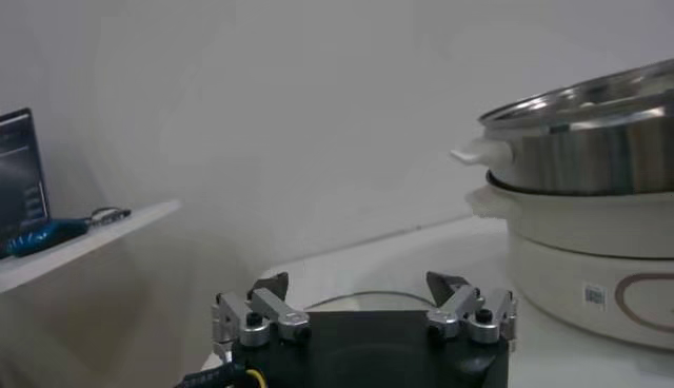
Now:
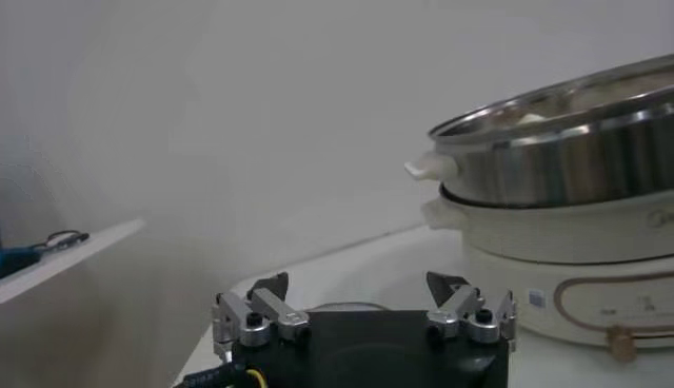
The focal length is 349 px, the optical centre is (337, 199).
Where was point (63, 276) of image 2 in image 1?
[104, 252]
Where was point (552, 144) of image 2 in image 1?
[619, 128]
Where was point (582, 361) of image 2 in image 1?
[643, 364]
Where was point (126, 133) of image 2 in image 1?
[168, 115]
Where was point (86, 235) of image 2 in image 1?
[128, 212]
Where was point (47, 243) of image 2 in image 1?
[92, 217]
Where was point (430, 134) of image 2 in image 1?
[480, 120]
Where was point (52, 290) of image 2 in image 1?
[93, 264]
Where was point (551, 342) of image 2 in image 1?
[605, 342]
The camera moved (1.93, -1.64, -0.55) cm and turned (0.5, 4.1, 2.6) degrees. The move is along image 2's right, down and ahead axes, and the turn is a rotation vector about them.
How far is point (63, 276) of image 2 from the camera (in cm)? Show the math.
Match in image 1: (104, 252)
Lens distortion: small
Corrected for the turn = (104, 252) rotated by (-0.5, -4.1, -2.6) degrees = (69, 270)
Shift in x = 69 - 63 = 6 px, too small to triangulate
Depth by eye ≈ 80.7 cm
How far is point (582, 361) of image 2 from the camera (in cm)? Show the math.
Match in image 1: (643, 364)
Lens distortion: small
Corrected for the turn = (643, 364) rotated by (-0.5, -4.1, -2.6) degrees = (609, 345)
Shift in x = 609 - 582 = 27 px
Pixels from centre = 609 - 337 = 272 px
Depth = (focal length × move right - pixels from centre × move ahead) / shift = (349 × 1.93 - 272 × (-0.55)) / 27 = (673.57 - (-149.6)) / 27 = 823.17 / 27 = 30.5 cm
